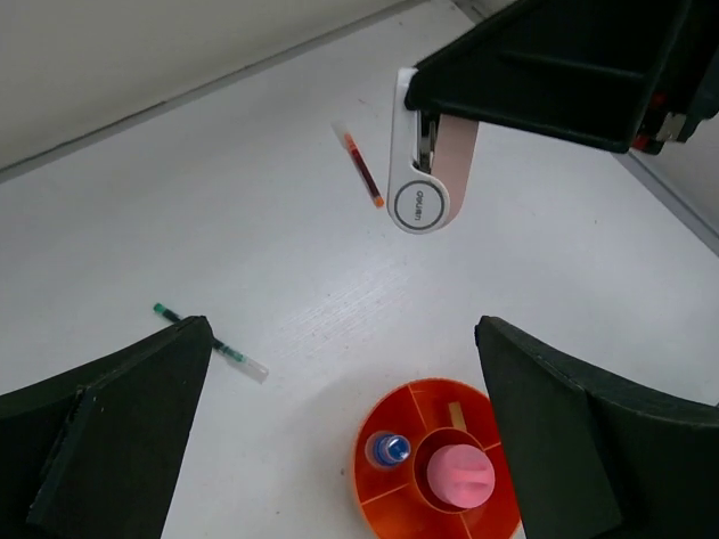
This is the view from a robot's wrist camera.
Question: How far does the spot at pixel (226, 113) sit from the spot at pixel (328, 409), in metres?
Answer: About 0.406 metres.

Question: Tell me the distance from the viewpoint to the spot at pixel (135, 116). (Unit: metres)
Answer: Its depth is about 0.581 metres.

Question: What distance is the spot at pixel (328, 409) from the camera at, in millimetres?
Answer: Roughly 461 millimetres.

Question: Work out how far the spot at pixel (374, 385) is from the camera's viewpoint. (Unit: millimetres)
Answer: Estimated at 477 millimetres.

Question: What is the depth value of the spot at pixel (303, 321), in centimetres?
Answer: 49.5 centimetres from the camera.

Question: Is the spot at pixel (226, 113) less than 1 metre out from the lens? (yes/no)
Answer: Yes

